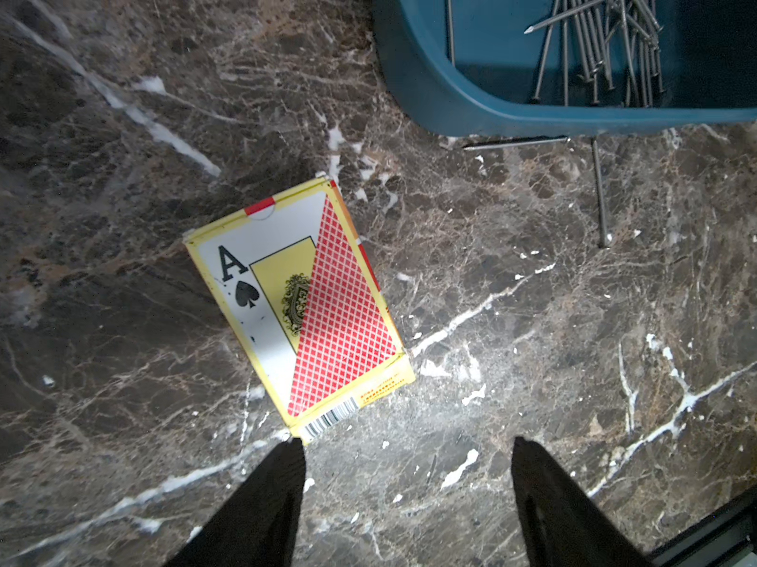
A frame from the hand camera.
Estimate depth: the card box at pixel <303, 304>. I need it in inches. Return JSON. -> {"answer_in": 5.8}
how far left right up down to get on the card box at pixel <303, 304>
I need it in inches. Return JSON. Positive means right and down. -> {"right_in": -1.9, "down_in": -0.4}
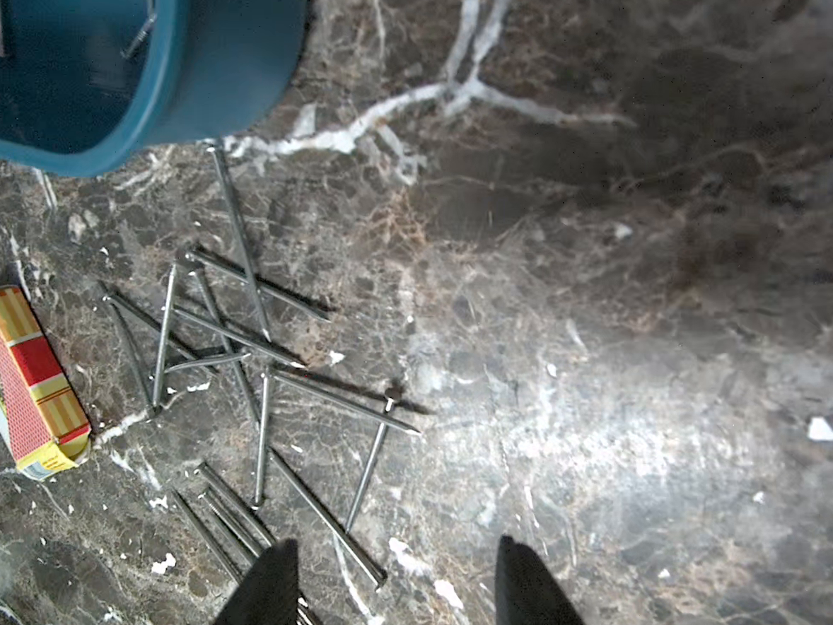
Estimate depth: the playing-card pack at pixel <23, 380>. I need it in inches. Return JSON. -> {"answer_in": 10.8}
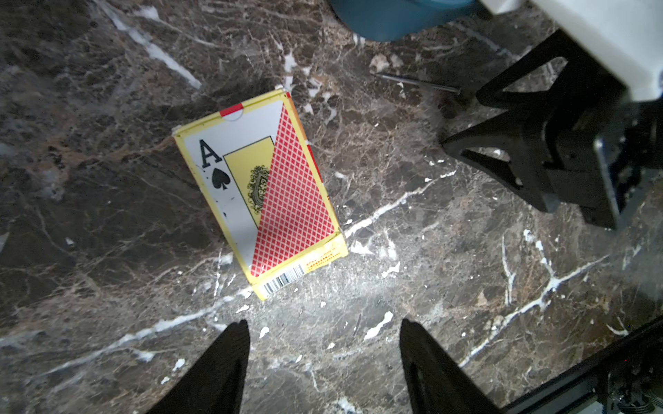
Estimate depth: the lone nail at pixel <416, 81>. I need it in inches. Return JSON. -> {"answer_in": 7.2}
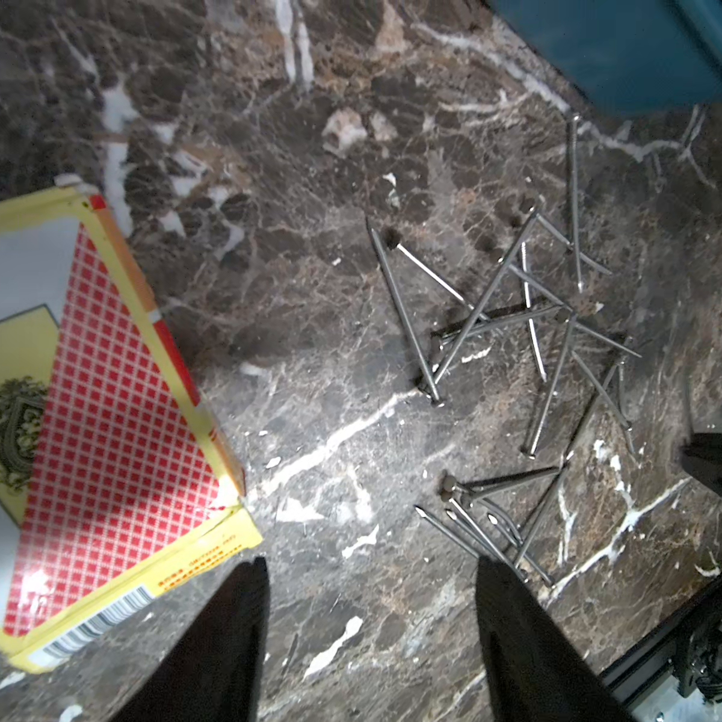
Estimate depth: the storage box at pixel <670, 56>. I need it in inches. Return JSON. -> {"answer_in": 5.4}
